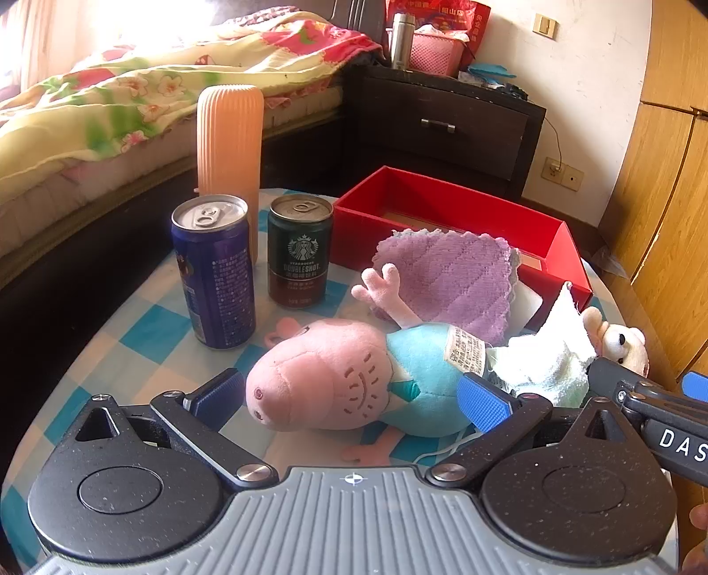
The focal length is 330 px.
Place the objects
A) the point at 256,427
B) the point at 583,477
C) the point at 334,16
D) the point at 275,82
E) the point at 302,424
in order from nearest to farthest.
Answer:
the point at 583,477 → the point at 302,424 → the point at 256,427 → the point at 275,82 → the point at 334,16

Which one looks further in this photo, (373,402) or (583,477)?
(373,402)

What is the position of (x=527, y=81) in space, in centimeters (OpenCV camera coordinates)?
(61.4, -76.7, 85.3)

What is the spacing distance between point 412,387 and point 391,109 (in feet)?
2.625

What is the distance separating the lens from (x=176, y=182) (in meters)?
0.383

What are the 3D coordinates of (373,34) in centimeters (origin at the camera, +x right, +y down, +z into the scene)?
(6.7, -86.8, 82.5)

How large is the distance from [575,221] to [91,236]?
4.681ft

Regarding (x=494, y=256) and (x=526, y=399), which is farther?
(x=494, y=256)

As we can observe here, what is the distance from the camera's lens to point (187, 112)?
1.084 feet

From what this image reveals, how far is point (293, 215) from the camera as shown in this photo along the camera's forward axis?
0.808 ft

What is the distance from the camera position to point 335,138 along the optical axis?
0.823 m

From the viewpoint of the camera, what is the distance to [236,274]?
0.209m

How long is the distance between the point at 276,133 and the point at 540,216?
1.636 feet

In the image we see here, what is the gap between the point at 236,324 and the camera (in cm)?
23.6

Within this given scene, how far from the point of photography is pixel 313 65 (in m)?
0.606

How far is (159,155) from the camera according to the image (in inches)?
13.31

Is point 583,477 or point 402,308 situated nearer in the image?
point 583,477

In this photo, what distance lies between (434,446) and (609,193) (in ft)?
4.271

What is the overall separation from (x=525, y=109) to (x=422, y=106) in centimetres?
26.4

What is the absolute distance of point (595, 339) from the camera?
9.73 inches

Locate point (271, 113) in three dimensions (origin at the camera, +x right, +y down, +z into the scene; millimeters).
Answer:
(-148, -341, 523)

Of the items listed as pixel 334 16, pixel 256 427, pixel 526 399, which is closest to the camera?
pixel 526 399

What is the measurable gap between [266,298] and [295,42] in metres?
0.788
